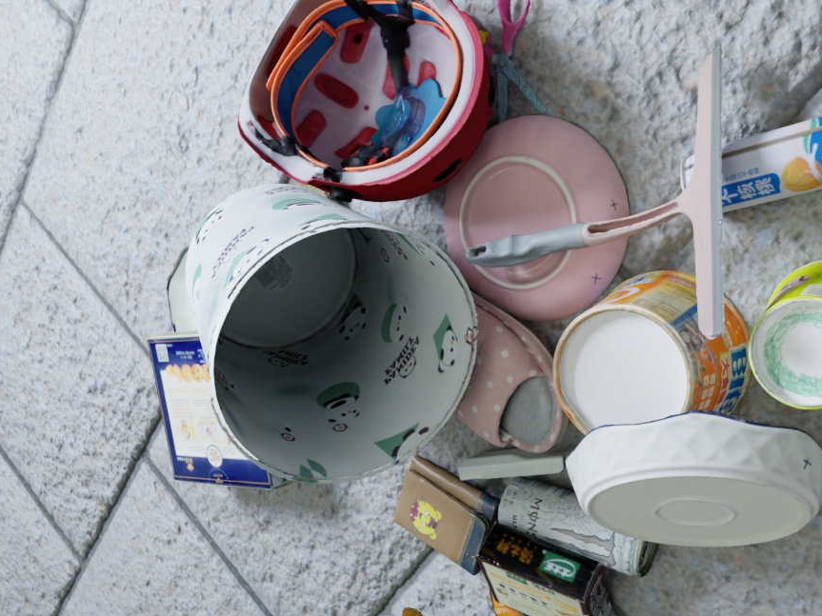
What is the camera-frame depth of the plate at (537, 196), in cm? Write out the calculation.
Edges: (537, 114), (537, 320)
Physical size across the line of sight ≈ 19.1 cm
Size in pixels = 320 - 114 = 206 px
Focal length ≈ 870 px
Distance = focal length · physical size / size in pixels = 870 · 19.1 / 206 = 80.7 cm
